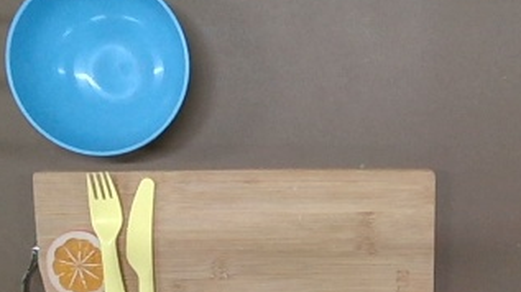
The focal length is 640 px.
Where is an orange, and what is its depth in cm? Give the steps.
Location: (76, 260)
Edges: (46, 265), (101, 265)
Size in pixels = 101 - 46 = 55 px
Real size ≈ 4.6 cm
Distance = focal length · real size / size in pixels = 640 · 4.6 / 55 = 53.5 cm
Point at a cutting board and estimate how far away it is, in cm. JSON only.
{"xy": [295, 273], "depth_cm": 53.3}
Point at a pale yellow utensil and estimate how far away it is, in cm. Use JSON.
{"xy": [104, 204], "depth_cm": 51.8}
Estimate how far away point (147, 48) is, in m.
0.50
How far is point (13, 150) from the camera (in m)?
0.53
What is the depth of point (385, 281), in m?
0.54
